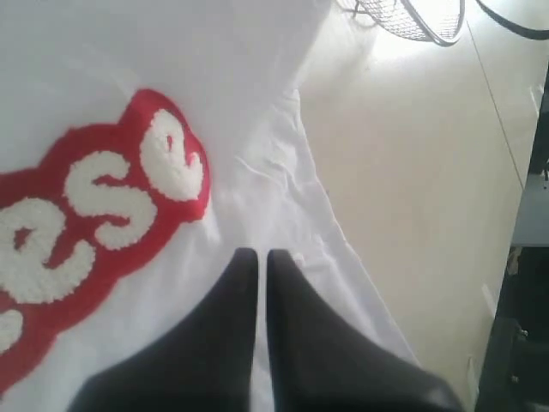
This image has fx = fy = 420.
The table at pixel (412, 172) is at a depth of 444 mm.
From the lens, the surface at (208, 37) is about 255 mm away.
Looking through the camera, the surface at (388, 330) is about 360 mm away.
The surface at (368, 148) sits 386 mm from the camera.
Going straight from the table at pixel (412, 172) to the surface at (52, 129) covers 359 mm.
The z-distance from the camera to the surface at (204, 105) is 247 mm.
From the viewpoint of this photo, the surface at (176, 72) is 233 mm away.
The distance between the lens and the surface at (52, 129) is 173 mm.
